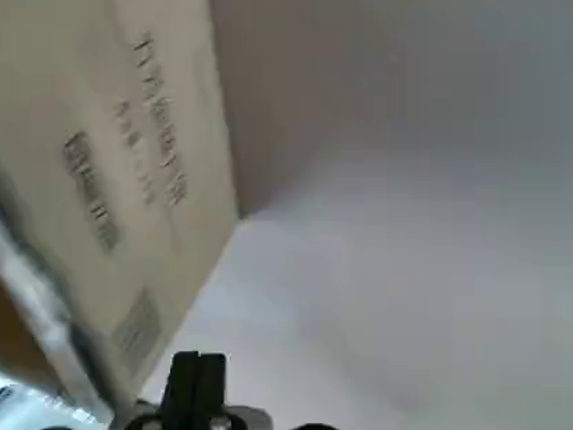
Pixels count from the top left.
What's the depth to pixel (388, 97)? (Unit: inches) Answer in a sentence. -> In camera coordinates, pixel (388, 97) has a depth of 13.2 in.
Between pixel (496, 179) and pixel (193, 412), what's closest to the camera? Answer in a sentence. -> Of pixel (496, 179) and pixel (193, 412), nearest the camera position is pixel (193, 412).
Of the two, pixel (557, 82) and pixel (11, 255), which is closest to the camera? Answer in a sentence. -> Between pixel (557, 82) and pixel (11, 255), the one more in the foreground is pixel (11, 255).
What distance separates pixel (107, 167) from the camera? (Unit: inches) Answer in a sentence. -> Pixel (107, 167) sits 10.8 in from the camera.
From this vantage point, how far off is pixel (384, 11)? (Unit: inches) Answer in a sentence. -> In camera coordinates, pixel (384, 11) has a depth of 11.8 in.
